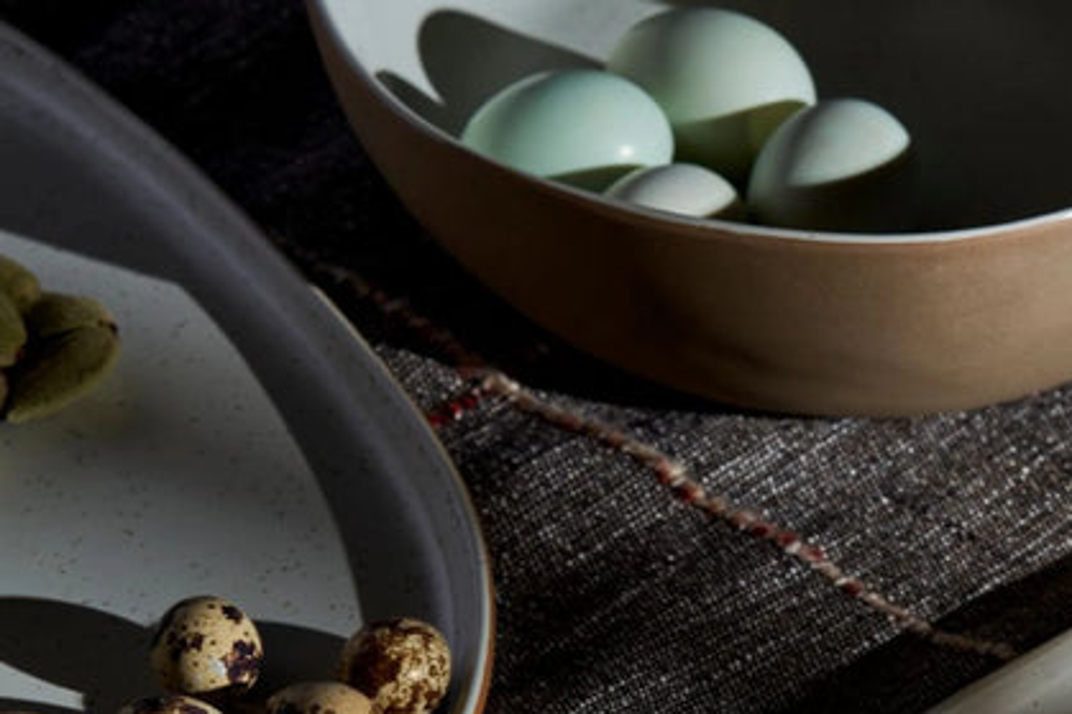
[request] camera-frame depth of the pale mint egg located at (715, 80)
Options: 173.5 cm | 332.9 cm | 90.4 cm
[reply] 90.4 cm
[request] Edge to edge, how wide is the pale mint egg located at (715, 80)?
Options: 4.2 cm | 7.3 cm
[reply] 4.2 cm
